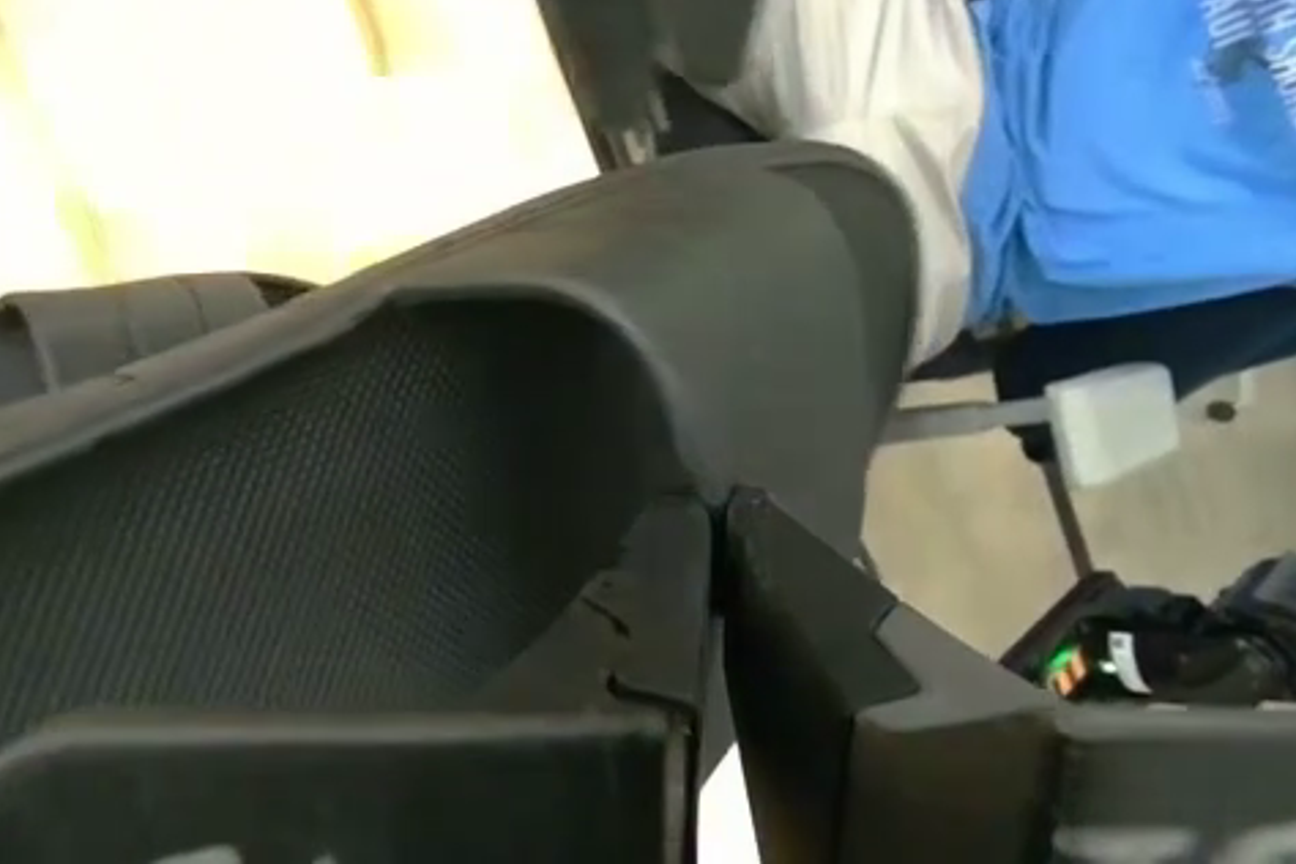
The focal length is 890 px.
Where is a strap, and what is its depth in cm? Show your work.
Location: (108, 326)
Edge pixels: (33, 342), (238, 274)
Size in the image = √((238 - 33)² + (342 - 274)²) = 216 px
Actual size ≈ 6.6 cm
Depth = focal length · actual size / size in the image = 890 · 6.6 / 216 = 27.2 cm
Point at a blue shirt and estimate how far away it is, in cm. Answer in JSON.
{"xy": [1226, 154], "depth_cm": 77.3}
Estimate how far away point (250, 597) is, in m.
0.13
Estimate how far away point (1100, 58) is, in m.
0.79
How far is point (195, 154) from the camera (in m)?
0.35
